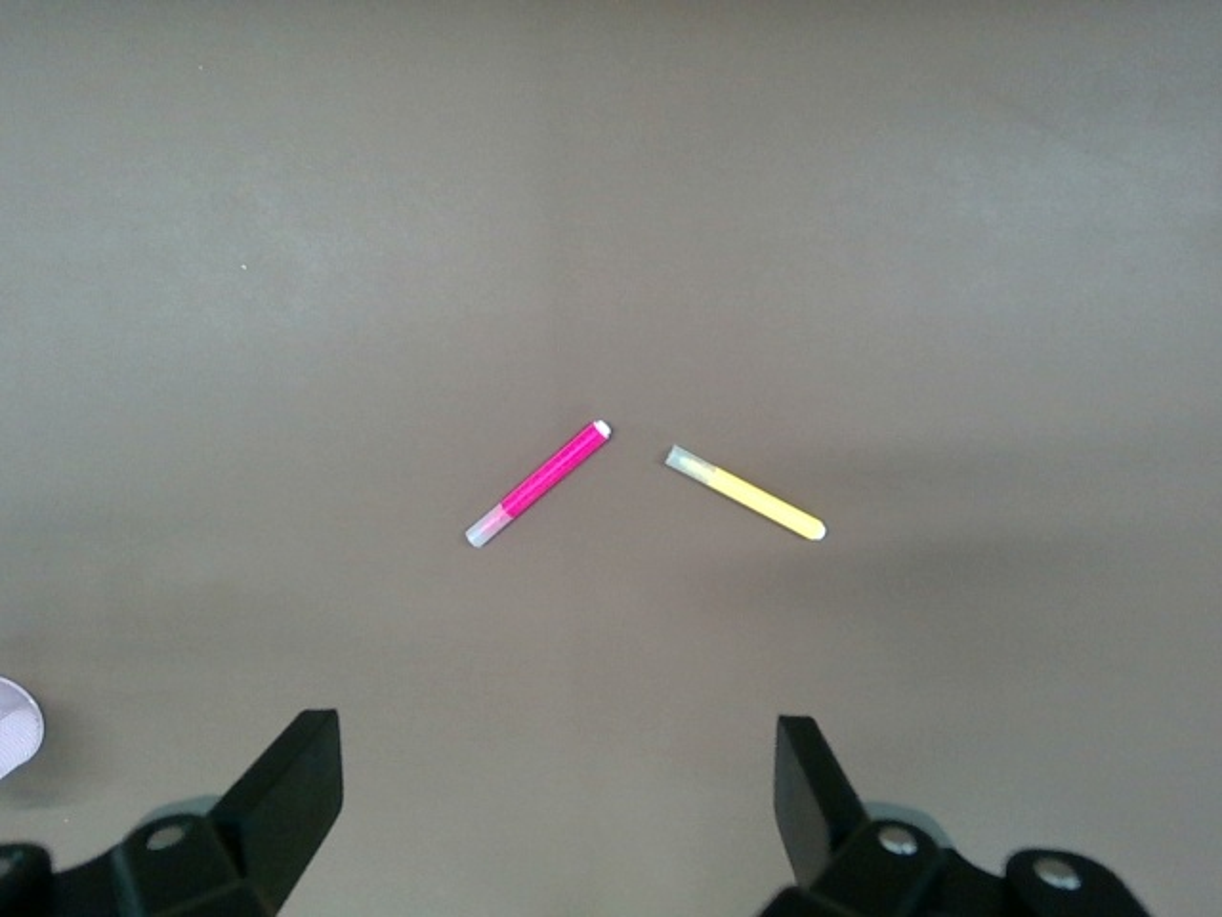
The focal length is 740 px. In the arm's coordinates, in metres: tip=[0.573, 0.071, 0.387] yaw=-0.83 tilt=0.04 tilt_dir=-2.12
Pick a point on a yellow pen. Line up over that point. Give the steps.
Yellow pen: at (747, 495)
Going straight down, the gripper lands at: (590, 461)
Offset right in the picture ≈ 0.117 m
Offset up in the picture ≈ -0.027 m
Picture right, in the arm's axes = (cos(yaw), sin(yaw)) = (cos(-0.83), sin(-0.83)) = (0.675, -0.738)
Picture up, in the arm's axes = (-sin(yaw), cos(yaw)) = (0.738, 0.675)
Move = offset right * picture right + offset up * picture up = 0.117 * (0.675, -0.738) + (-0.027) * (0.738, 0.675) = (0.059, -0.105) m
New position = tip + move = (0.573, 0.071) + (0.059, -0.105) = (0.632, -0.034) m
Length of the move = sqrt(0.059^2 + (-0.105)^2) = 0.120 m
Lined up to begin with (within 0.02 m)? 0.120 >= 0.02, so no
